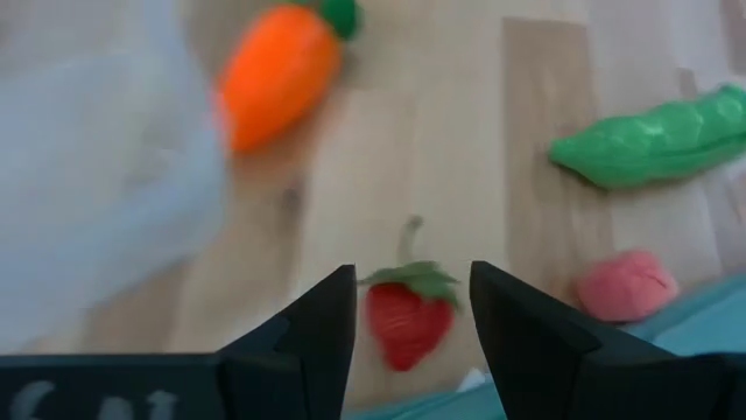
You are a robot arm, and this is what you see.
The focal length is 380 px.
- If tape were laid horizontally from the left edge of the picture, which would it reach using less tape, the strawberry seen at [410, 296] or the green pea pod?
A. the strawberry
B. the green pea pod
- A. the strawberry
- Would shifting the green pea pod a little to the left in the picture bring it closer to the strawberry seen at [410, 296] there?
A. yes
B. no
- A. yes
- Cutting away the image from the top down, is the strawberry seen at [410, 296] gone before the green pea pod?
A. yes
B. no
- B. no
